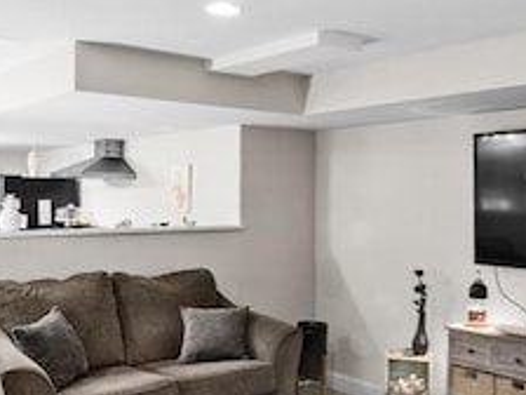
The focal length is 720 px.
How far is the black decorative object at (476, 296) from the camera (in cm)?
464.1
